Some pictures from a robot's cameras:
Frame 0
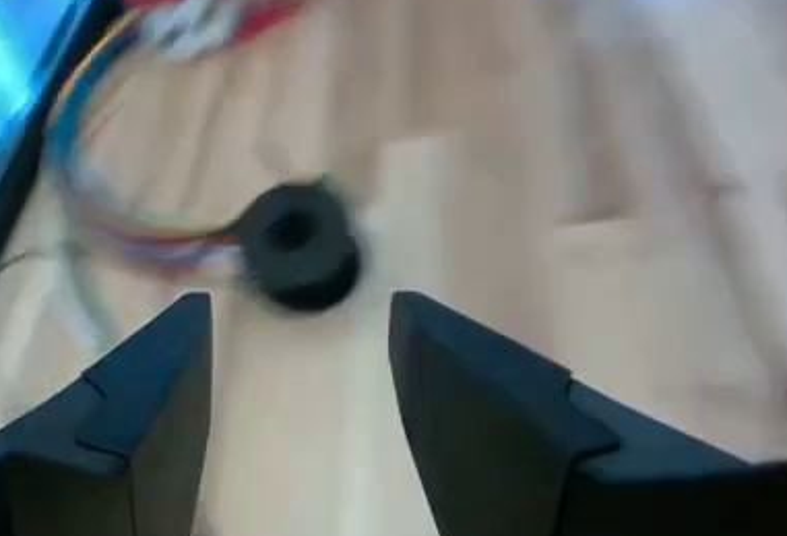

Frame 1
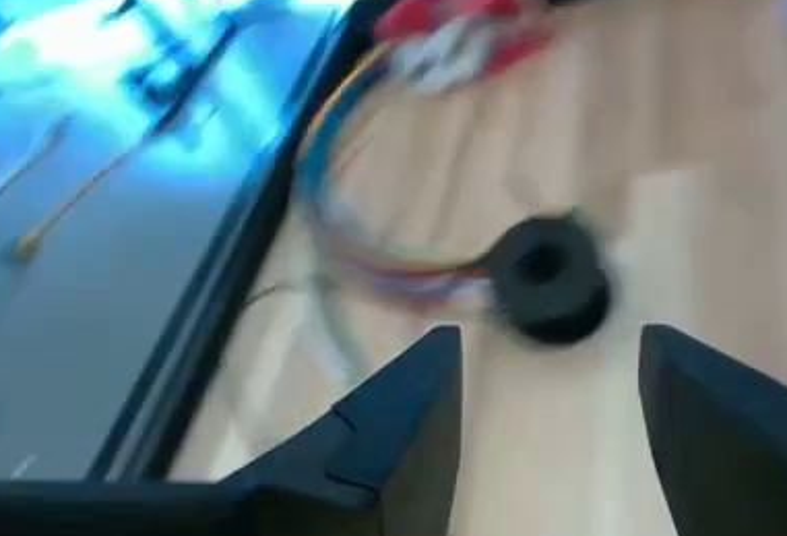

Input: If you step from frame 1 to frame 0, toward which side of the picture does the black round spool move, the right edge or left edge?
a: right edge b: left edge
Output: b
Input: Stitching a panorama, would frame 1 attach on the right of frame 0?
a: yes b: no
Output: b
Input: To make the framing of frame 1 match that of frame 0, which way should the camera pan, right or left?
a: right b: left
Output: a
